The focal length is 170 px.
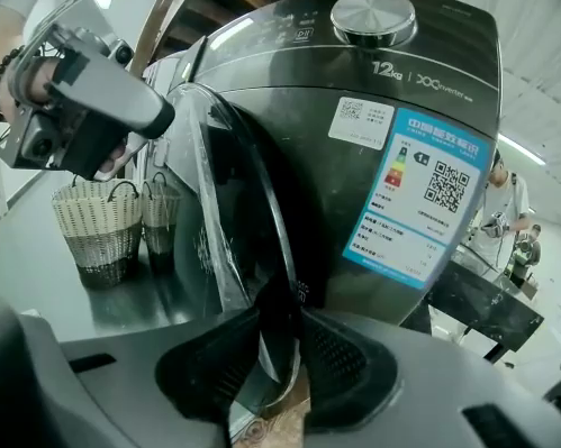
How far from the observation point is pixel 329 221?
4.91 inches

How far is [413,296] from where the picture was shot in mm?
102

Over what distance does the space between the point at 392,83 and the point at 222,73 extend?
0.657 ft

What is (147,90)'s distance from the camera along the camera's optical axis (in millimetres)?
65

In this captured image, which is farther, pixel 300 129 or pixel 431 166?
pixel 300 129

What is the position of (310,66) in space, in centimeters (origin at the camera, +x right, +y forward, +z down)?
(2.6, 11.1, -13.2)

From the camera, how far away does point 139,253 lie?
0.806 m

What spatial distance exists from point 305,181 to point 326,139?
35 millimetres

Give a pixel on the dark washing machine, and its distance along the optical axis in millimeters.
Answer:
[398, 127], 89 millimeters

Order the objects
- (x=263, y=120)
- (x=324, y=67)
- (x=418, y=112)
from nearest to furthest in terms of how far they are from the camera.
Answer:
(x=418, y=112)
(x=324, y=67)
(x=263, y=120)

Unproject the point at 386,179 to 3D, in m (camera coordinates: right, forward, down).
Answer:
(0.069, 0.099, -0.029)

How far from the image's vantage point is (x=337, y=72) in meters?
0.102

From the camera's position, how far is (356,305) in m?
0.124

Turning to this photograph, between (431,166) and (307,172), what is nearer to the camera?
(431,166)

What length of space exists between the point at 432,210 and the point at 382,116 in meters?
0.070

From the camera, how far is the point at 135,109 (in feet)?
0.215

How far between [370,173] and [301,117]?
0.231 feet

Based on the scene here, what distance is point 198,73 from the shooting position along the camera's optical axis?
20.6cm
